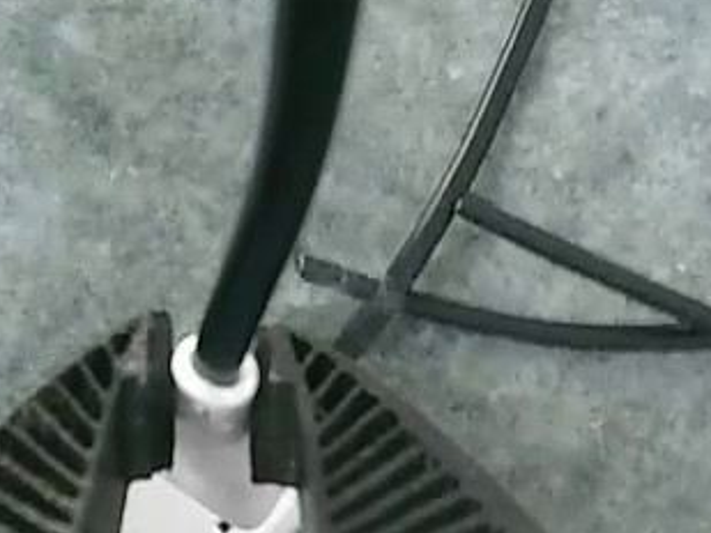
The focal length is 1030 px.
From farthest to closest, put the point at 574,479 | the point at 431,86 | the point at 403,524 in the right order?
the point at 431,86 → the point at 574,479 → the point at 403,524

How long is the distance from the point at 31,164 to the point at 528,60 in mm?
105

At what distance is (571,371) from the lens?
197mm

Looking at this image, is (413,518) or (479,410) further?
(479,410)

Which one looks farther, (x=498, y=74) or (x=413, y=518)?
(x=498, y=74)

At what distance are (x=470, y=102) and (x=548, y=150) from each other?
18mm

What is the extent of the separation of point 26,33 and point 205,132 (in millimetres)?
48

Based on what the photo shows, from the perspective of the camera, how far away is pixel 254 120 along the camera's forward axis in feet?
0.697

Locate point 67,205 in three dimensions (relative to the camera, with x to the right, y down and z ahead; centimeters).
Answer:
(-5.9, -1.2, 20.9)

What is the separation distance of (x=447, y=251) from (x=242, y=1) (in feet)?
0.232

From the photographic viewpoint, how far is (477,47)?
21.5 centimetres

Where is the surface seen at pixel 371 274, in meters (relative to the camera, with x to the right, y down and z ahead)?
(0.003, 0.002, 0.203)

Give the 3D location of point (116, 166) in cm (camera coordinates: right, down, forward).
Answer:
(-4.9, -2.1, 21.1)

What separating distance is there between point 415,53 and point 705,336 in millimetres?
78

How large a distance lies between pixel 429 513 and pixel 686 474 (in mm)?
108

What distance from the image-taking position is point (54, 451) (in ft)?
0.335

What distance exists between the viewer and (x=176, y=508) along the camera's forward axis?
0.171m

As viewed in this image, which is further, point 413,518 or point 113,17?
point 113,17

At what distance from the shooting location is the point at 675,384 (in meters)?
0.195

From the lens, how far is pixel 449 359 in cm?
19.7

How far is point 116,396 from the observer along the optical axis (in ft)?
0.361

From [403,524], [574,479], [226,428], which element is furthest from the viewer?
[574,479]

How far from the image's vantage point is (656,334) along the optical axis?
7.69 inches
